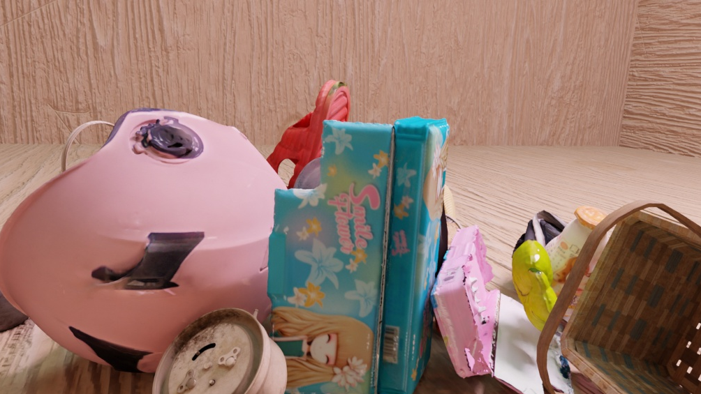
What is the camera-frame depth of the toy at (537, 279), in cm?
57.3
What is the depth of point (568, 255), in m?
0.587
